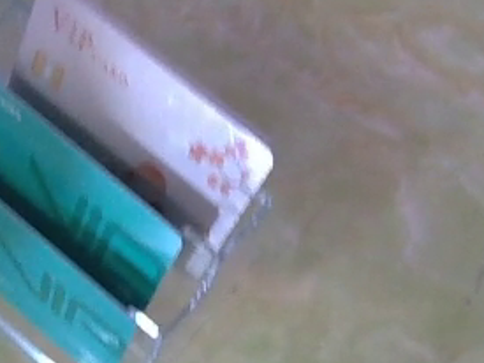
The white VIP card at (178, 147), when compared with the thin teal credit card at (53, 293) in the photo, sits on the right.
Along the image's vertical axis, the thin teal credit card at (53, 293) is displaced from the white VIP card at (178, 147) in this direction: down.
